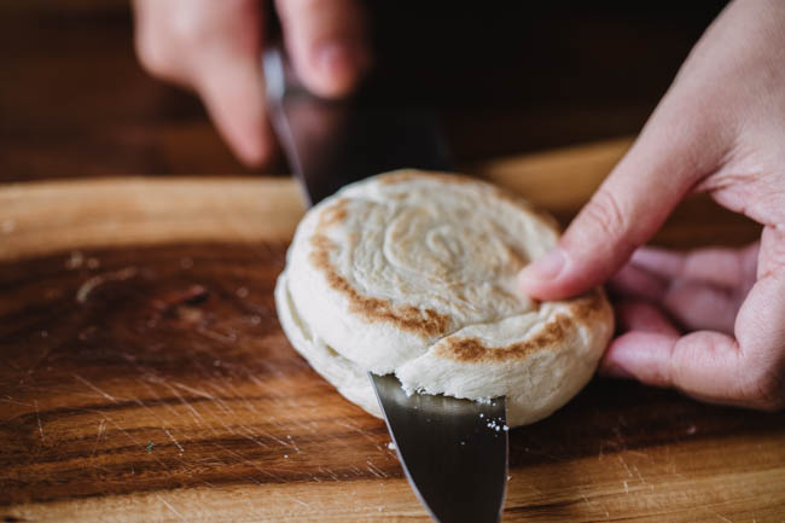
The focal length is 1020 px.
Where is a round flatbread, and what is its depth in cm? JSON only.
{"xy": [435, 296], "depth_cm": 31.4}
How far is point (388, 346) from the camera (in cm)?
29.9
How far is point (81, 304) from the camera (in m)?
0.35
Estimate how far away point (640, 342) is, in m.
0.33
